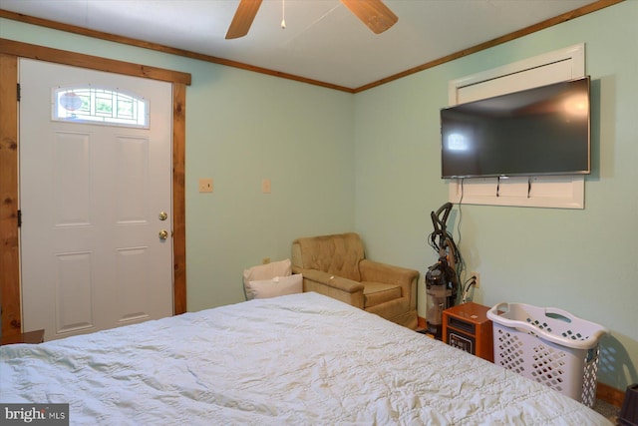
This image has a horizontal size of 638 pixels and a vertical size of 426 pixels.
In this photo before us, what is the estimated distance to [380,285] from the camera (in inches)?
134

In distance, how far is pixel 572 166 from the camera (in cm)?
225

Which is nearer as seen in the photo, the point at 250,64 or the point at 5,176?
the point at 5,176

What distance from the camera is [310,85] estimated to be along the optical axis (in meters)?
3.72

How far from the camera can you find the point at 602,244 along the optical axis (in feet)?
7.33

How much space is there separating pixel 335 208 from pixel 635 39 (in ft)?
8.96

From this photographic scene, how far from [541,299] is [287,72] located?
9.77 ft

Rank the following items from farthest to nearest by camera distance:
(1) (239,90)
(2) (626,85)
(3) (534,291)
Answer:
(1) (239,90)
(3) (534,291)
(2) (626,85)

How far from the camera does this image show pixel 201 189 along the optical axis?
3.07 m

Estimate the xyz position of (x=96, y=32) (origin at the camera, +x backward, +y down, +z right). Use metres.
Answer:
(-2.58, -1.34, -1.65)

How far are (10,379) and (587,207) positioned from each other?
10.2 feet

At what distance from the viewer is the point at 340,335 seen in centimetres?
161

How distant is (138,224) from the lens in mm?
2809

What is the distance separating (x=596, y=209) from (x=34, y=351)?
313cm

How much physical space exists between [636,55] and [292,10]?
2116mm

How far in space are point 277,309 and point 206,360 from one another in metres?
0.62

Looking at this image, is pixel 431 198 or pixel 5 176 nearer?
pixel 5 176

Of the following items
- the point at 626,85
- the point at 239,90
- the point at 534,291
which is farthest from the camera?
the point at 239,90

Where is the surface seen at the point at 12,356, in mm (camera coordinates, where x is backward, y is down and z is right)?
(-1389, 573, -1224)

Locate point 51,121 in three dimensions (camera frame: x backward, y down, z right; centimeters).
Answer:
(-247, -65, -190)

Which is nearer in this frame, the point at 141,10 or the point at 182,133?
the point at 141,10

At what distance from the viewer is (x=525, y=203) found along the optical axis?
8.52 feet

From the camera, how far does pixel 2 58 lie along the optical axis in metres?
2.30
